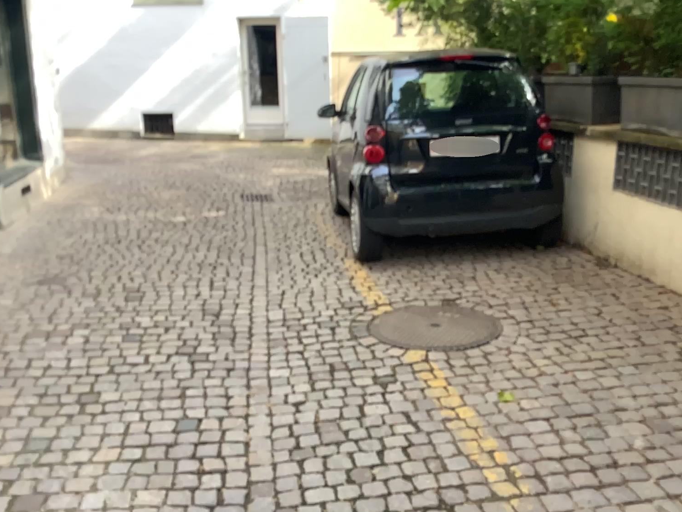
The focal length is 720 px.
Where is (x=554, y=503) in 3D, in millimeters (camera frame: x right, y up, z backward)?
(689, -796, -2331)

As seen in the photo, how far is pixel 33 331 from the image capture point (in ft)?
12.5

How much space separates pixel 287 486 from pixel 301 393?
723 mm

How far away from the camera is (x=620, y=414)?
288cm

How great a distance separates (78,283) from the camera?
15.3ft

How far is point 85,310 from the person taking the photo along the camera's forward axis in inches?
164

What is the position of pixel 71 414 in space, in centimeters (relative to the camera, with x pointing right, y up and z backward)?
(-111, -65, -294)

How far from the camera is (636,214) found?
471 centimetres

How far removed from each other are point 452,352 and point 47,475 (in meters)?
1.92

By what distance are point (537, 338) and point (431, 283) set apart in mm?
1065

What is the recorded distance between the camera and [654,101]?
4.57 metres

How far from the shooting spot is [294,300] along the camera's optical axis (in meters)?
4.40

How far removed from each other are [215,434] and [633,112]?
352cm

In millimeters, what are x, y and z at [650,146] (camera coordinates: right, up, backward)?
(1953, 691, -4537)

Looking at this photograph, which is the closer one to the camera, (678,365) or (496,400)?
(496,400)

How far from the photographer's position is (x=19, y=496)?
237cm

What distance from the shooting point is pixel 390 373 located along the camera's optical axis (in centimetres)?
336

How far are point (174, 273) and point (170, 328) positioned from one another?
1076mm

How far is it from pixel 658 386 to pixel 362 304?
5.74ft
